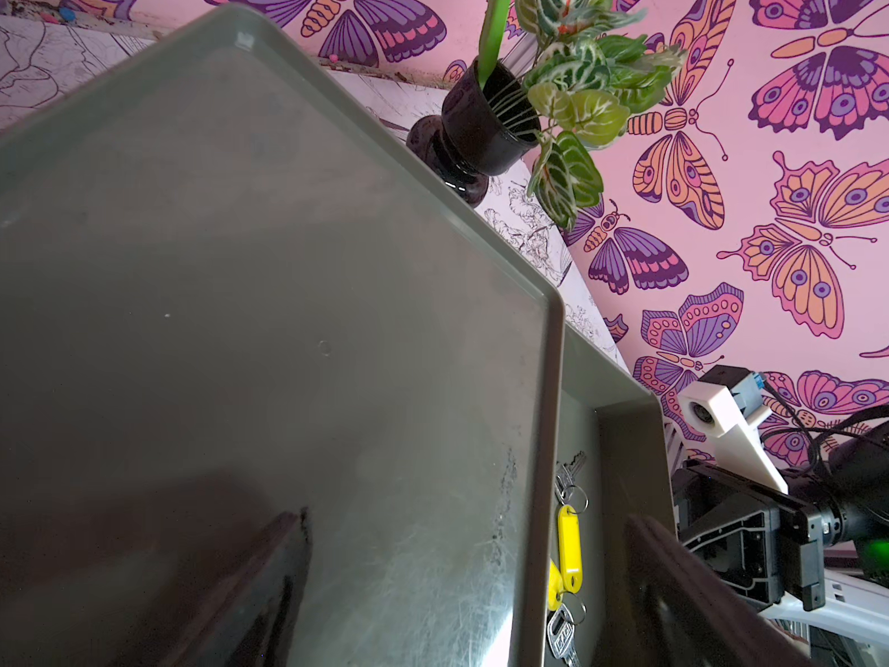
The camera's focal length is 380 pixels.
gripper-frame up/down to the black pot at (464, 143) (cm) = up by 7
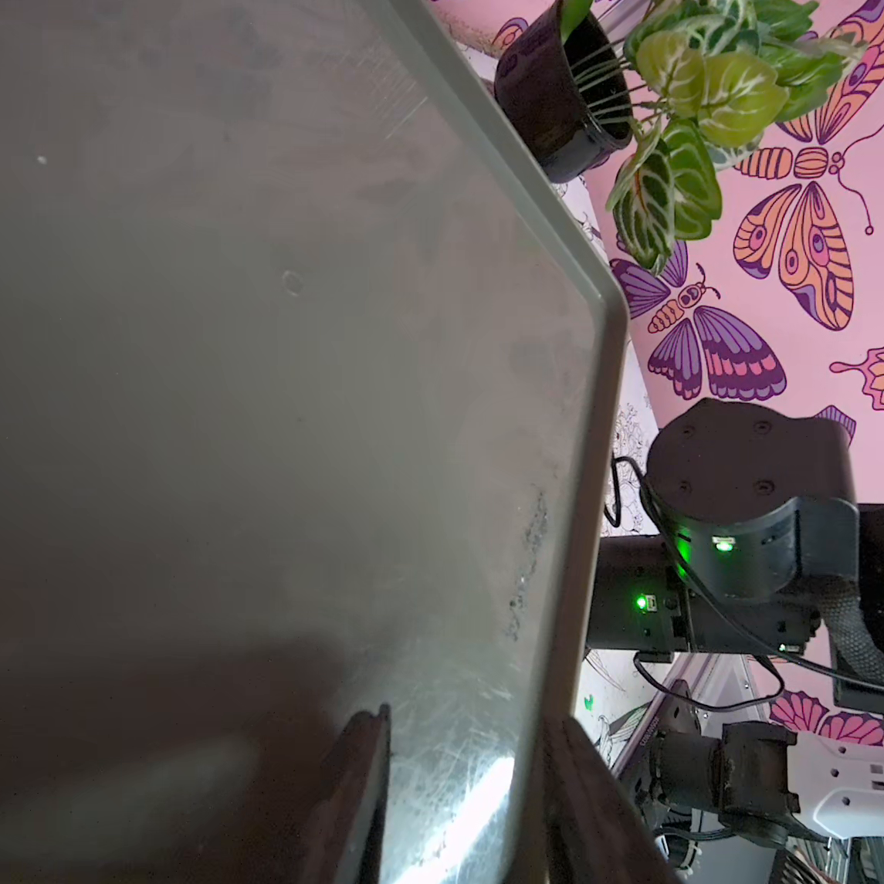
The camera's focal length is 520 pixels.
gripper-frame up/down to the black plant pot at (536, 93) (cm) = up by 13
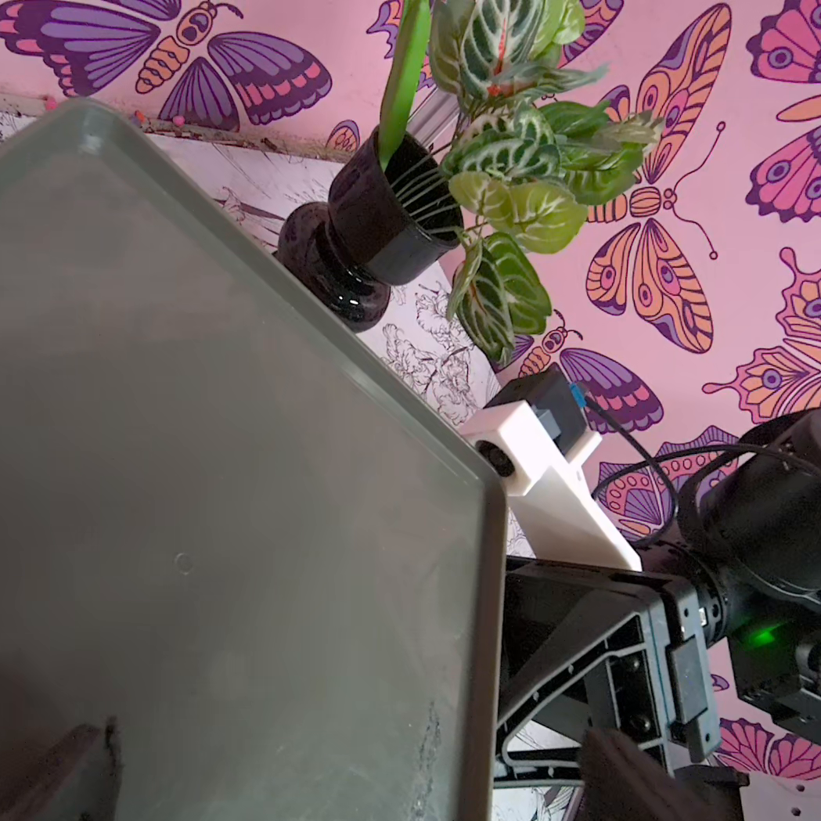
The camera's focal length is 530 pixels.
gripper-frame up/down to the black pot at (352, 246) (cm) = up by 5
